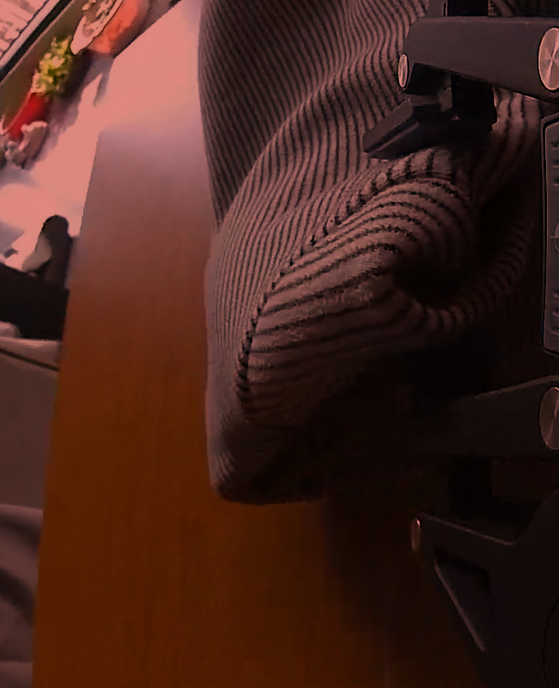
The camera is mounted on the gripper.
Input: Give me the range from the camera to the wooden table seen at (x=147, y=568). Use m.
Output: 0.297 m
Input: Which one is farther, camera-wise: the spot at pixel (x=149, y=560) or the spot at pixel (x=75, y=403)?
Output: the spot at pixel (x=75, y=403)
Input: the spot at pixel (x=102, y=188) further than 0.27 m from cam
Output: yes
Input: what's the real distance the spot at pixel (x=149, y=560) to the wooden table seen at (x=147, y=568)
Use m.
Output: 0.005 m
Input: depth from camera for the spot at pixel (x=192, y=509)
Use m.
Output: 0.287 m
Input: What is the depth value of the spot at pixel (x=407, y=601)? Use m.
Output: 0.200 m
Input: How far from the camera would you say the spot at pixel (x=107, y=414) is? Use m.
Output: 0.363 m
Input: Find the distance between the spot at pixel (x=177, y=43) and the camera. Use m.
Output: 0.450 m
